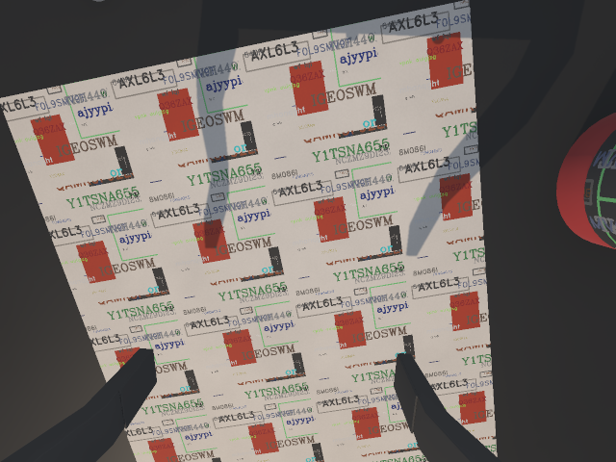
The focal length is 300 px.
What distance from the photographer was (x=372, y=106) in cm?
13.7

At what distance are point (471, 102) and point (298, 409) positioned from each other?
0.591 feet

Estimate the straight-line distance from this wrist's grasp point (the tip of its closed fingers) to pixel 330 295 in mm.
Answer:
50

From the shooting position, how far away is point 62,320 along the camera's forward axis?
6.35 inches

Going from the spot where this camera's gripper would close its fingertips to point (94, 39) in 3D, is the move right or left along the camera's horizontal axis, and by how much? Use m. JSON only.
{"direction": "left", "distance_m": 0.080}

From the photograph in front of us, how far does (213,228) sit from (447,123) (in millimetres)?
120

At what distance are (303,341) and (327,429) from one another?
0.058m

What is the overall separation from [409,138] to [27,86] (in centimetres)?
17.3

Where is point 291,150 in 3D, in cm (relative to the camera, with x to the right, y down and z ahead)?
(-0.8, -3.7, 14.1)

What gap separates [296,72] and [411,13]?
0.175 feet

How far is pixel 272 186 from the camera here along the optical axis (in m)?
0.145

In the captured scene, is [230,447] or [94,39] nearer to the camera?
[94,39]

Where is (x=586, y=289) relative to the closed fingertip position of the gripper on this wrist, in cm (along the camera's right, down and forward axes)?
(15.4, -2.3, 3.7)

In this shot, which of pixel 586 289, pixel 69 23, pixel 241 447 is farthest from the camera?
pixel 241 447

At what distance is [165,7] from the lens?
0.129 m

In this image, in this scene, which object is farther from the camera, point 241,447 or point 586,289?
point 241,447

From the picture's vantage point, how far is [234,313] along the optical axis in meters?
0.159

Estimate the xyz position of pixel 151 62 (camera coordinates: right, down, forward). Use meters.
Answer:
(-0.068, -0.074, 0.133)

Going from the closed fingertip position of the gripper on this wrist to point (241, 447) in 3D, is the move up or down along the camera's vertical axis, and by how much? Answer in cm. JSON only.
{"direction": "down", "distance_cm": 7.4}

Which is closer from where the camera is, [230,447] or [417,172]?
[417,172]

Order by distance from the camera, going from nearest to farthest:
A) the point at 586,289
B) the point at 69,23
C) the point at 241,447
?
1. the point at 69,23
2. the point at 586,289
3. the point at 241,447

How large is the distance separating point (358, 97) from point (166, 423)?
202 millimetres

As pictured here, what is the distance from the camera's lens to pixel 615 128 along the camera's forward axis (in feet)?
0.408

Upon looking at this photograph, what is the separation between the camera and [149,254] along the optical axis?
153 millimetres

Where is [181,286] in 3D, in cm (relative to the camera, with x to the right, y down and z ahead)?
(-6.5, 2.8, 15.6)

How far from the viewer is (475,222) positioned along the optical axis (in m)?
0.148

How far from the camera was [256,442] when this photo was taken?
0.178 m
